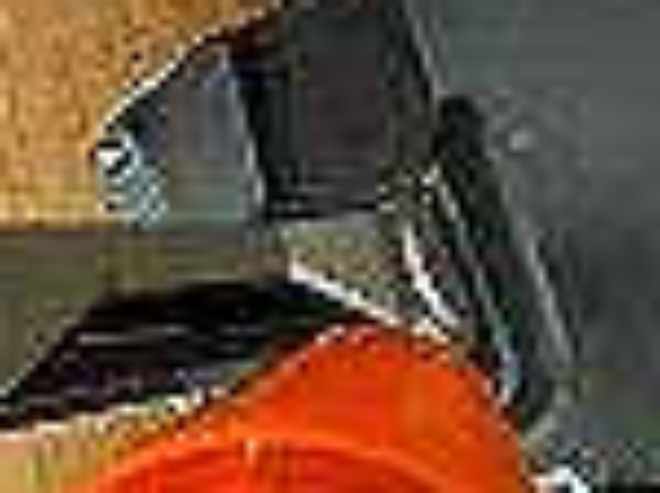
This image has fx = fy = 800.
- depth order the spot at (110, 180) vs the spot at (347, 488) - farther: the spot at (110, 180)
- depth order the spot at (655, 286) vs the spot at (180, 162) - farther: the spot at (180, 162)
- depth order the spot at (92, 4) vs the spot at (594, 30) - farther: the spot at (92, 4)
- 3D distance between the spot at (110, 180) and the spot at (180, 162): 3.9in
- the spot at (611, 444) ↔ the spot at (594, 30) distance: 10.7in
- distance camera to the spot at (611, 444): 19.6in
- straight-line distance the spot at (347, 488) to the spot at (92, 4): 49.0in
